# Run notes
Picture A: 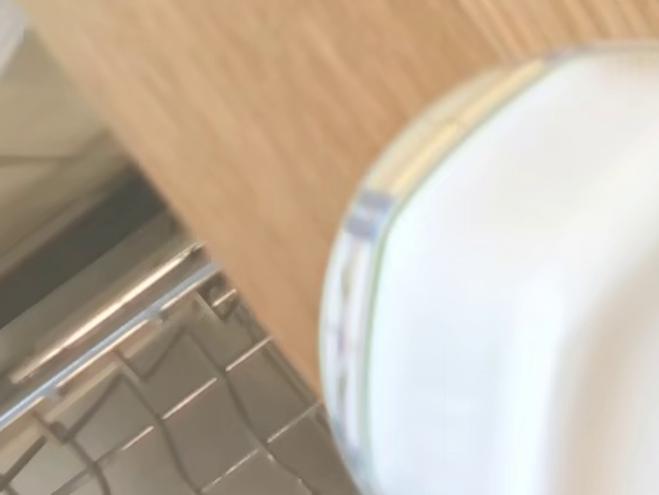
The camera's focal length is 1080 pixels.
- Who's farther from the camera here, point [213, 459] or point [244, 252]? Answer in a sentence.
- Between point [244, 252] and point [213, 459], the one that lies farther from the camera is point [213, 459].
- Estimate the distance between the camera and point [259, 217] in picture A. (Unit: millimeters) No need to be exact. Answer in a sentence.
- The z-distance from the camera to point [259, 217] in picture A is 152 millimeters.
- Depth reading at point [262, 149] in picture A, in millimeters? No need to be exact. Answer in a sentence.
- Looking through the camera, point [262, 149] in picture A is about 151 millimeters away.
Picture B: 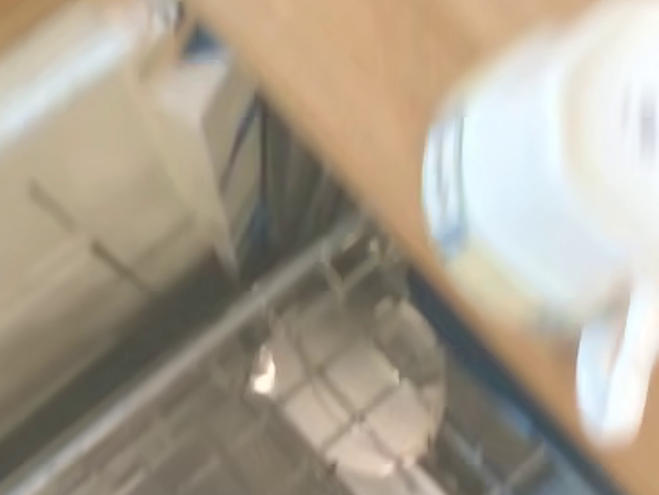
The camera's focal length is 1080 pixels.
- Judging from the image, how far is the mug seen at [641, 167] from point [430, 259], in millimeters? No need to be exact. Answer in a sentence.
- Going straight from the mug seen at [641, 167] to point [430, 259] covers 87 millimeters.
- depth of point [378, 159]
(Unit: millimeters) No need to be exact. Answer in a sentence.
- Measured from the camera, point [378, 159] is 279 millimeters away.
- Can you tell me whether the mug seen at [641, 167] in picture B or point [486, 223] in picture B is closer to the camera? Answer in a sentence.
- Checking the mug seen at [641, 167] in picture B against point [486, 223] in picture B, the one with less depth is the mug seen at [641, 167] in picture B.
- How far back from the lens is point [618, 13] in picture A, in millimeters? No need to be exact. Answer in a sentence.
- The camera is separated from point [618, 13] in picture A by 152 millimeters.
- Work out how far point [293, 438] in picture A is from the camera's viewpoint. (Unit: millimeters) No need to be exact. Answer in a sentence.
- The distance between the lens and point [293, 438] in picture A is 451 millimeters.
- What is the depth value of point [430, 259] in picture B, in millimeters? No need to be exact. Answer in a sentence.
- The photo places point [430, 259] in picture B at a depth of 282 millimeters.
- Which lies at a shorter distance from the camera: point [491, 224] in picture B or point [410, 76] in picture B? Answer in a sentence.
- Between point [491, 224] in picture B and point [410, 76] in picture B, the lens is nearest to point [491, 224] in picture B.
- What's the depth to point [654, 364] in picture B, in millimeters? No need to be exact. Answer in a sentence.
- From where the picture was taken, point [654, 364] in picture B is about 281 millimeters away.
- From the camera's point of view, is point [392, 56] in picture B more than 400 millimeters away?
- No.
